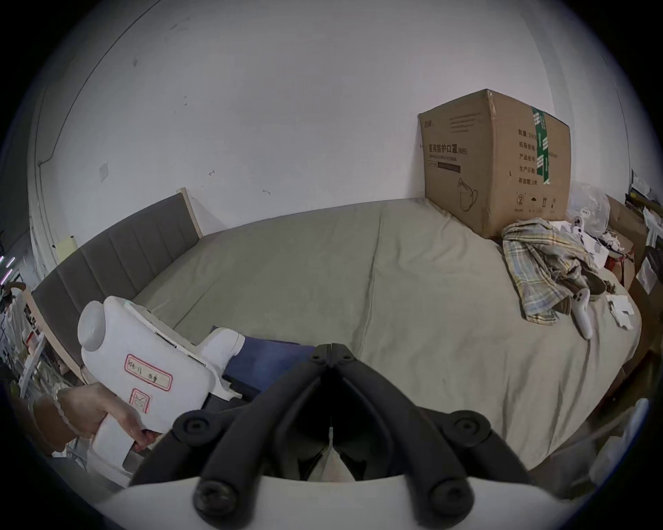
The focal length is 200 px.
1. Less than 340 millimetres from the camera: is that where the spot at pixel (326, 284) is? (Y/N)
N.
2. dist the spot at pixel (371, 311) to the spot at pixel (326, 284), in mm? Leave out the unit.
142
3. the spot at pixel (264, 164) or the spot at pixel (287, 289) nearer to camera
spot at pixel (287, 289)
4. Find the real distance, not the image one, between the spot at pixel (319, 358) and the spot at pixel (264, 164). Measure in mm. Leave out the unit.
1151
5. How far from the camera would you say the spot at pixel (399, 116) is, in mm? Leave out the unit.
815
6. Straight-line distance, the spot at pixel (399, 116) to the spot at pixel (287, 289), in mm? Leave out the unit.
1033
